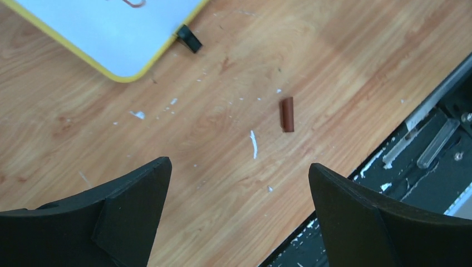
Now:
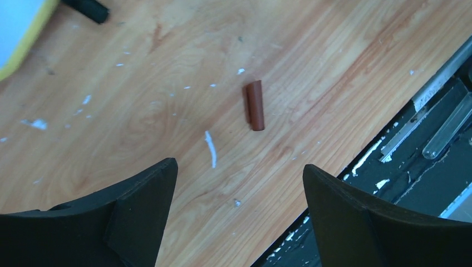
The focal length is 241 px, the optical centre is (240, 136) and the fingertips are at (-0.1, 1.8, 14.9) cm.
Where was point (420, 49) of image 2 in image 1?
[407, 85]
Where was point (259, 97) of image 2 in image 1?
[291, 108]
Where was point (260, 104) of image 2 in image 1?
[291, 113]
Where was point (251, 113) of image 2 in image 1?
[284, 119]
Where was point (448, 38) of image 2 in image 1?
[427, 79]
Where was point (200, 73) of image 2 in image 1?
[251, 89]
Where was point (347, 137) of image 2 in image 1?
[355, 145]
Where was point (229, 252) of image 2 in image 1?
[261, 231]
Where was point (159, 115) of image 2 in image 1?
[220, 116]
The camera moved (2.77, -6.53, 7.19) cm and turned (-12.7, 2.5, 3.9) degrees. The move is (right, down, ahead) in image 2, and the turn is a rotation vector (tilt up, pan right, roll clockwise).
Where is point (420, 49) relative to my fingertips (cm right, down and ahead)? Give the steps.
In image 1: (407, 85)
Lens distortion: small
Corrected for the turn = (407, 85) rotated by (12.7, -2.5, -3.9) degrees = (399, 16)
Shift in y = 16 - 49 = -33 px
Pixels from centre = 16 - 136 = -120 px
Depth = (focal length * move down - pixels from centre * move ahead) / shift = (241 * (-6.53) - (-120) * 7.19) / (-33) = (-1573.73 - (-862.8)) / (-33) = -710.93 / (-33) = 21.5 cm
Right of the camera ~ 16.4 cm
Down from the camera ~ -7.8 cm
Offset = (right, down, depth) - fingertips = (16.4, -7.8, 21.5) - (-0.1, 1.8, 14.9) = (16.5, -9.6, 6.6) cm
Would closing now pinch that exact spot? no
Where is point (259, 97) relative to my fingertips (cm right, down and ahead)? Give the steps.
In image 1: (291, 108)
Lens distortion: small
Corrected for the turn = (291, 108) rotated by (12.7, -2.5, -3.9) degrees = (279, 49)
Shift in y = 49 - 97 = -48 px
Pixels from centre = 49 - 136 = -87 px
Depth = (focal length * move down - pixels from centre * move ahead) / shift = (241 * (-6.53) - (-87) * 7.19) / (-48) = (-1573.73 - (-625.53)) / (-48) = -948.2 / (-48) = 19.8 cm
Right of the camera = (x - centre x) * depth / focal length = (259 - 240) * 19.8 / 241 = 1.6 cm
Down from the camera = (y - centre y) * depth / focal length = (97 - 136) * 19.8 / 241 = -3.2 cm
Offset = (right, down, depth) - fingertips = (1.6, -3.2, 19.8) - (-0.1, 1.8, 14.9) = (1.7, -5.0, 4.9) cm
Would closing now pinch that exact spot? no
